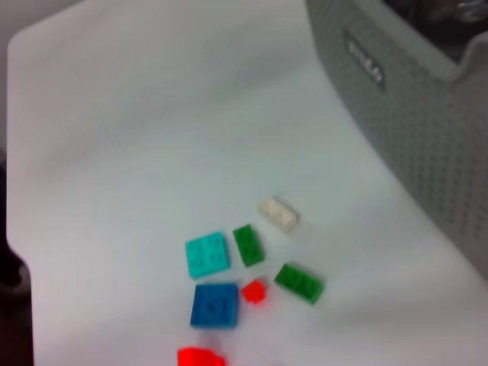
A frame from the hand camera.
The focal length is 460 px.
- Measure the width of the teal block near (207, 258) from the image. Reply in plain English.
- Something like 3.2 centimetres.
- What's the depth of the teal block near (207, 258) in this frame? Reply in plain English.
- About 36.1 centimetres.
